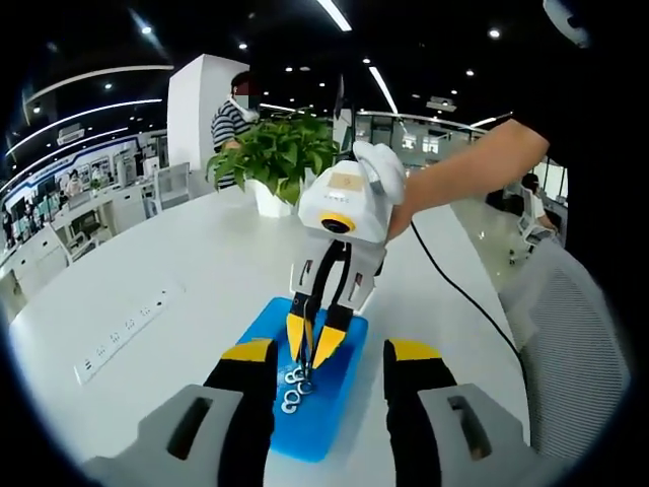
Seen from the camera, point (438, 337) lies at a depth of 25.6 centimeters.
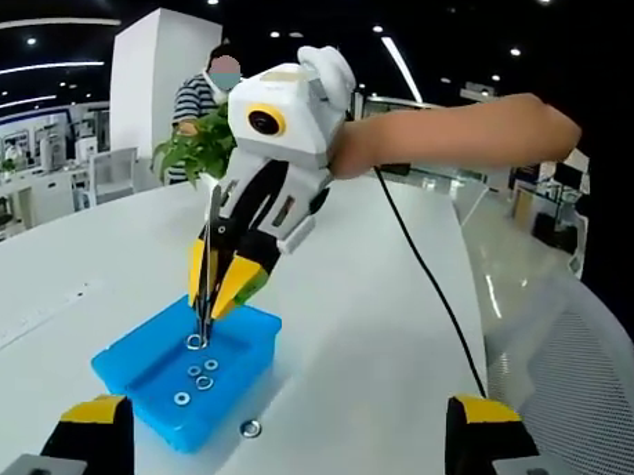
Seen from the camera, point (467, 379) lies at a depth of 29.1 centimeters.
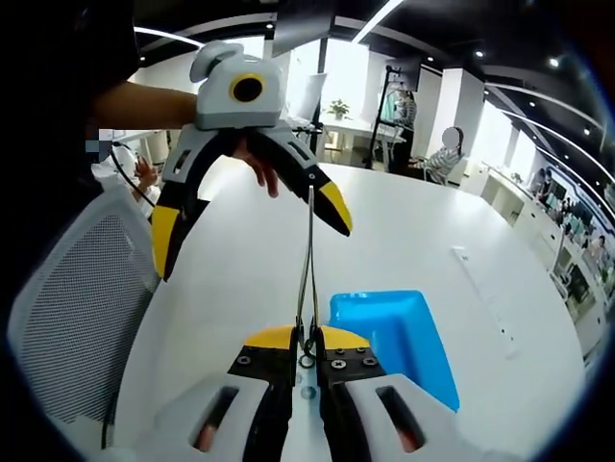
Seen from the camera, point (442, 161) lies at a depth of 166.1 centimeters.
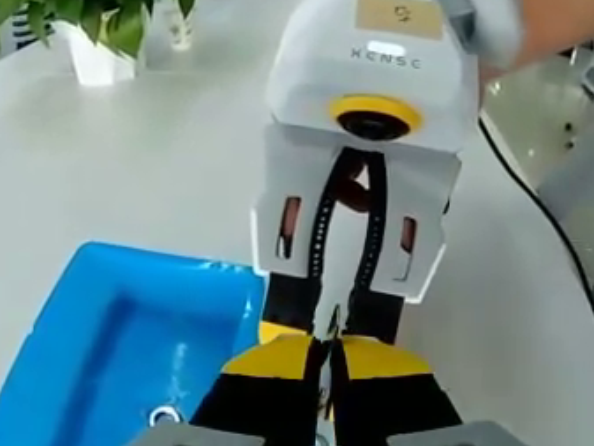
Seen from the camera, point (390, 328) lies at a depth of 15.1 centimeters.
